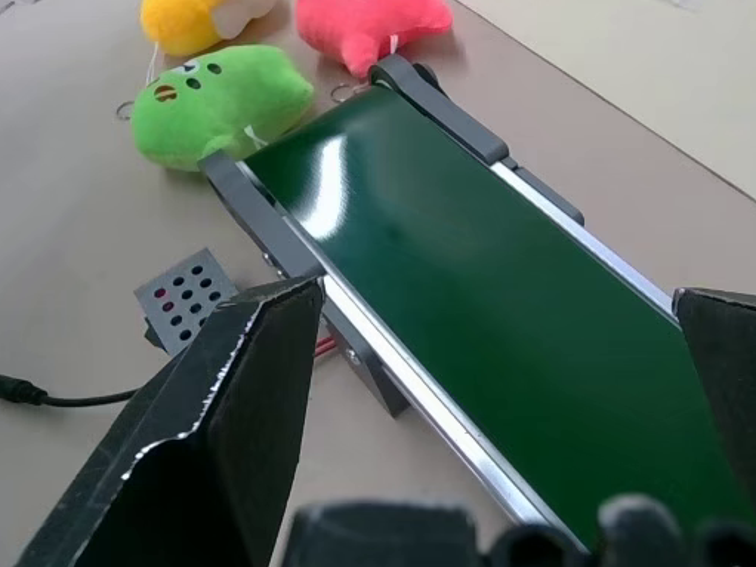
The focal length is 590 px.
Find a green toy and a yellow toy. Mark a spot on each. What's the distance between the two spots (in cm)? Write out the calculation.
Green toy: pixel (231, 99), depth ≈ 32.0 cm
Yellow toy: pixel (201, 0), depth ≈ 38.6 cm
Gap in the image plane ≈ 9.6 cm
Depth gap = 38.6 − 32.0 = 6.6 cm
Distance = √(gap in the image plane² + depth gap²) = √(9.6² + 6.6²) = 11.6 cm
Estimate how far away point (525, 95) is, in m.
0.38
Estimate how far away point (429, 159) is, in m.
0.26
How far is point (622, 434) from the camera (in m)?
0.18
